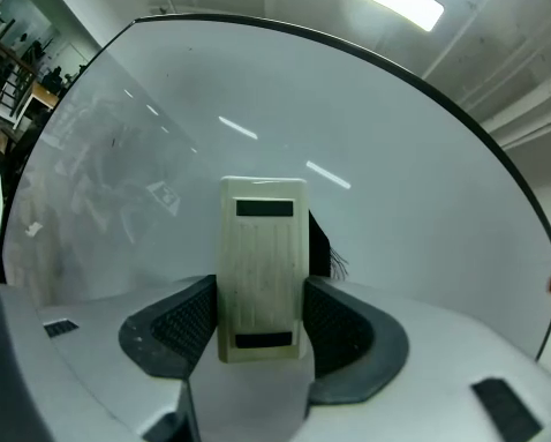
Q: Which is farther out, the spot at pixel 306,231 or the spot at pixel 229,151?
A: the spot at pixel 229,151
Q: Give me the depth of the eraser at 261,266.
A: 9.5 cm
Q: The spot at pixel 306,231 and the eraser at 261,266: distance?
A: 3.1 cm
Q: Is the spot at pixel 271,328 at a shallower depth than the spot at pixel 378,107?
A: yep
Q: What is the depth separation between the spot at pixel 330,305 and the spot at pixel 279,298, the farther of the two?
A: 2.2 cm
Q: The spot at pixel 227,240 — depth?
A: 9.3 cm
